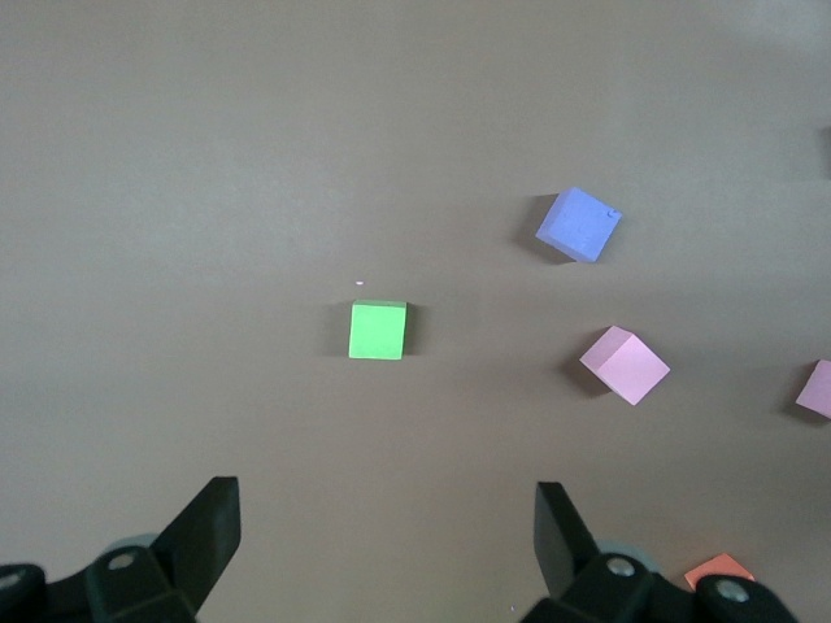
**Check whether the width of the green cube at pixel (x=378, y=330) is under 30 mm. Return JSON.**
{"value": false}

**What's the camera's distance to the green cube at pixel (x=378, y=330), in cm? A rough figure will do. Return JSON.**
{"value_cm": 56}

